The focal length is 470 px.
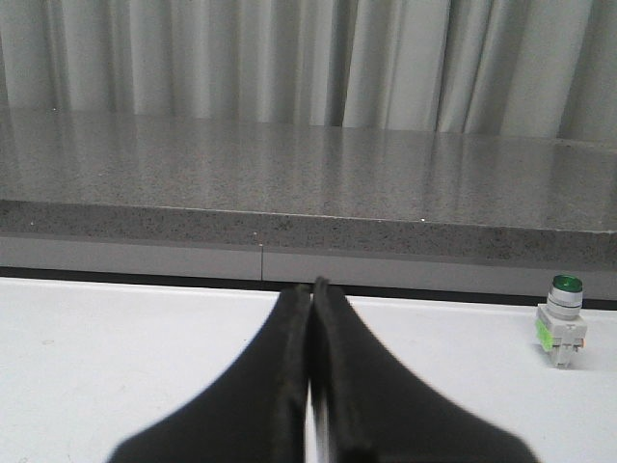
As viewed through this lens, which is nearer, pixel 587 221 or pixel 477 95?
pixel 587 221

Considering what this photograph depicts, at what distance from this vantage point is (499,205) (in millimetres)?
574

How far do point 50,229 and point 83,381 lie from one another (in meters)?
0.207

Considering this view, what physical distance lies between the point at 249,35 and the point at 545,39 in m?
0.670

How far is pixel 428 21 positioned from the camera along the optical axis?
102.2 cm

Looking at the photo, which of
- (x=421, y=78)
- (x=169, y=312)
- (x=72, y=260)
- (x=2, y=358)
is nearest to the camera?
(x=2, y=358)

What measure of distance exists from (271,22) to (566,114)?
727 millimetres

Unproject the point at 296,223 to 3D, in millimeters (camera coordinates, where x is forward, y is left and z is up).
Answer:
(516, 14, -14)

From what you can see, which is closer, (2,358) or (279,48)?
(2,358)

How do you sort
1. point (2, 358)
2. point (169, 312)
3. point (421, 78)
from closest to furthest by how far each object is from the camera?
point (2, 358) < point (169, 312) < point (421, 78)

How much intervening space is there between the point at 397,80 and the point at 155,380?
0.872m

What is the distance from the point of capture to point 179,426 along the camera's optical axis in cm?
6.4

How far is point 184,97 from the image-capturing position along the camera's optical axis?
1.128 meters

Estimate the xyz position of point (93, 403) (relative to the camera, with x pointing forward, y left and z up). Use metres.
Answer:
(0.370, 0.168, -0.150)

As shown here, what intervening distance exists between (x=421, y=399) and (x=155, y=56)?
1150mm

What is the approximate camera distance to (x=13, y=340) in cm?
43.9

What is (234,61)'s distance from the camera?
43.61 inches

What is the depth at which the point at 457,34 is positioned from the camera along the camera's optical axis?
104.5 centimetres

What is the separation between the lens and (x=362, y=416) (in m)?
0.065

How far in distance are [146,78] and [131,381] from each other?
861 mm

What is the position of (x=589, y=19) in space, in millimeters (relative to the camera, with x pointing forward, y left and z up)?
(1070, -630, 428)

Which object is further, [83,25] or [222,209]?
[83,25]

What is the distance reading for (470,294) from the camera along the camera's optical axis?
0.554 meters
